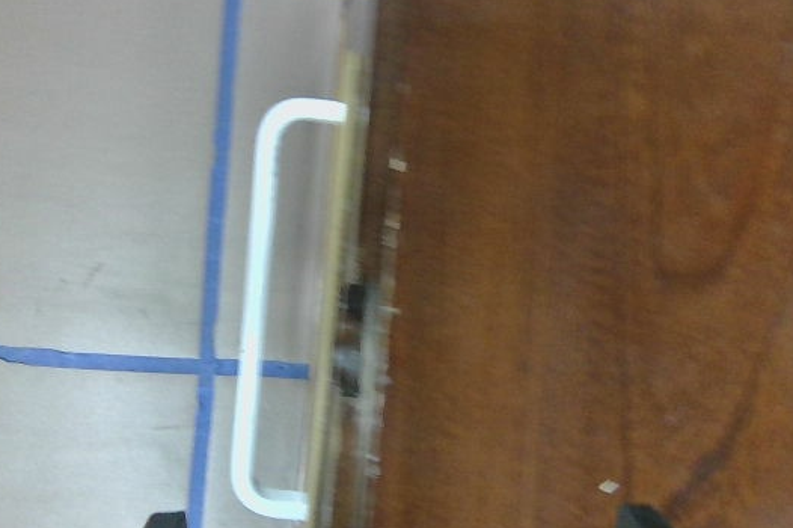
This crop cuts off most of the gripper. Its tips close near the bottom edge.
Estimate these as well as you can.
### Which way is the white handle from the gripper, left or right? Tell me briefly.
Should be left.

### What forward distance along the tool axis separates the fingertips from the white handle? Tell me briefly.
Estimated 0.146 m.

